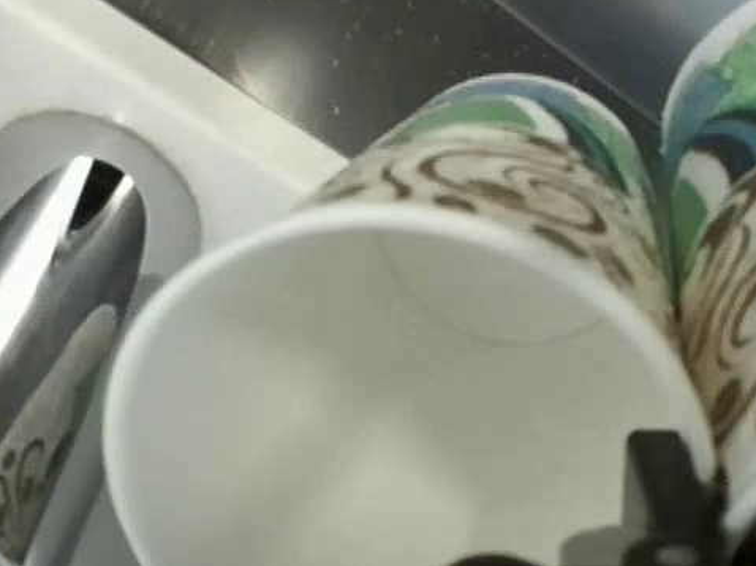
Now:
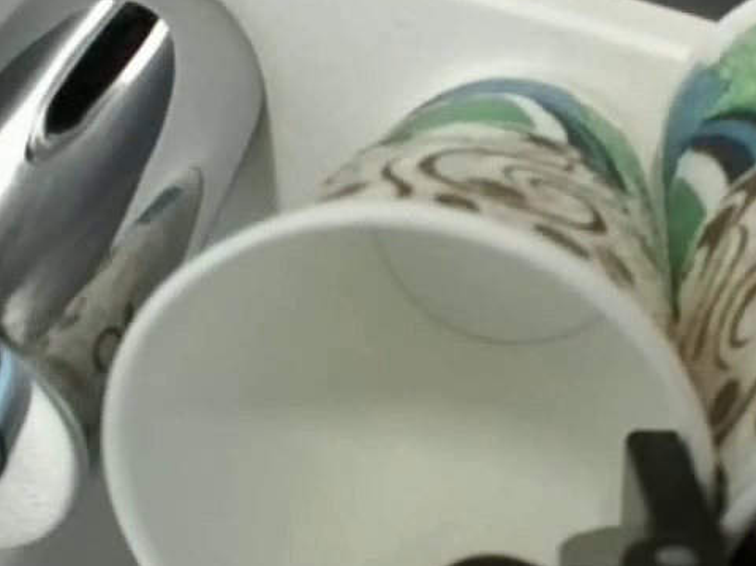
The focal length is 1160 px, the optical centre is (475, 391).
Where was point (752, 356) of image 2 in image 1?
moved
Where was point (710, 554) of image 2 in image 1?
on the gripper
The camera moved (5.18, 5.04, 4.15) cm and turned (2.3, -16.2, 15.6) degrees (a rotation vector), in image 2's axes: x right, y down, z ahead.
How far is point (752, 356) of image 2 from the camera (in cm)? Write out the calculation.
Match in image 1: it moved, so can't triangulate
Estimated depth ≈ 15.5 cm
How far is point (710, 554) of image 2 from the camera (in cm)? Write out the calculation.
Match in image 1: it moves with the camera, so can't triangulate
Estimated depth ≈ 13.0 cm
